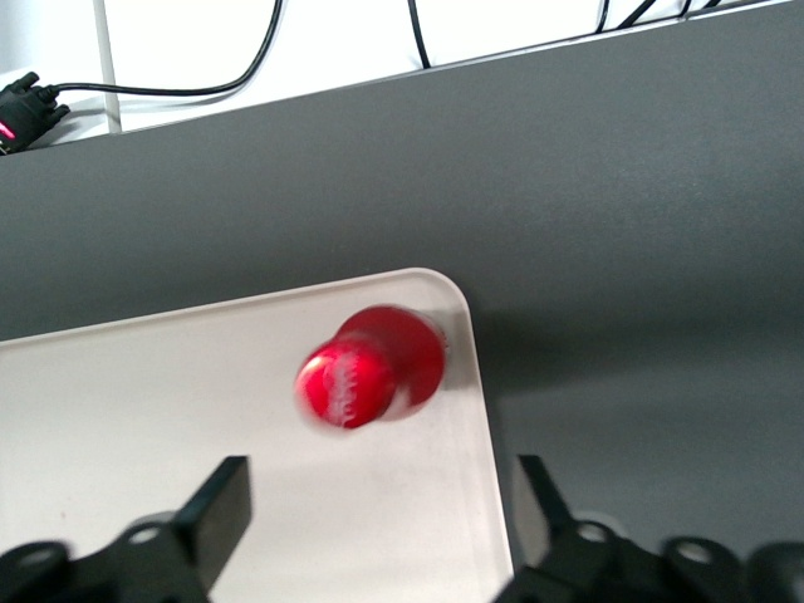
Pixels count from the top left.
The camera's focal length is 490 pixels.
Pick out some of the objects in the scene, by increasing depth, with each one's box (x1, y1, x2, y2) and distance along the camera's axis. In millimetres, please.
red bottle: [295, 305, 446, 430], 156 mm
white tray: [0, 269, 511, 603], 328 mm

